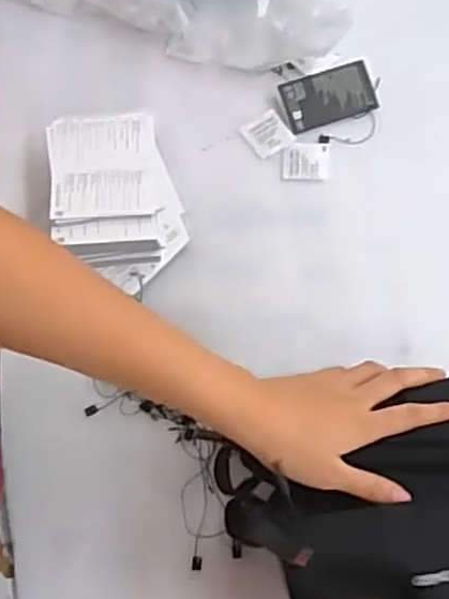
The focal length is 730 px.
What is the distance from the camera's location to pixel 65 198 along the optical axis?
2.059 feet

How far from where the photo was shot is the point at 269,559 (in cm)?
55.6

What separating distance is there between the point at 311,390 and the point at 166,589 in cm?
20.2

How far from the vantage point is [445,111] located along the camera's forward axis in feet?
2.606

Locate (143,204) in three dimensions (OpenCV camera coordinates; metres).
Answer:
(-0.070, -0.081, 0.635)

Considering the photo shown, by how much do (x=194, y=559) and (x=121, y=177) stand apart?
326 mm

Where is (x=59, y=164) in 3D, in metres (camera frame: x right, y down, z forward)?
(-0.144, -0.117, 0.650)

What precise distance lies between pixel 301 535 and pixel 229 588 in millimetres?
141

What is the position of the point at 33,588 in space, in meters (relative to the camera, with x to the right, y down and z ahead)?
(-0.148, 0.225, 0.556)

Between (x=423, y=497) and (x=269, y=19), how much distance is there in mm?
439

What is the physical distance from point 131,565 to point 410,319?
1.342 ft

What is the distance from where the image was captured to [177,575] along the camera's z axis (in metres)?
0.561

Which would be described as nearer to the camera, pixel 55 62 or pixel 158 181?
pixel 158 181

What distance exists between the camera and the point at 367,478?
48.6 cm

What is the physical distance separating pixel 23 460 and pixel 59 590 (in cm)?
10.9

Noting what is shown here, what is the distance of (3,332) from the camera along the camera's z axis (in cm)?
40.5

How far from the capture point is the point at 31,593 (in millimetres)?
554

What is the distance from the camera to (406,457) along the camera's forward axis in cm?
50.8

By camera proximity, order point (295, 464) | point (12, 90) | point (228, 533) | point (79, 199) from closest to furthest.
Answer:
point (295, 464) < point (228, 533) < point (79, 199) < point (12, 90)

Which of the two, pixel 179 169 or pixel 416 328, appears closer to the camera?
pixel 179 169

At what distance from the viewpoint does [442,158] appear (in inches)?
31.17

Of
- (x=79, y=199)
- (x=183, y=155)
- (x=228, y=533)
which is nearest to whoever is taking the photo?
(x=228, y=533)

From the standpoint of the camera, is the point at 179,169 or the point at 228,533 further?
the point at 179,169
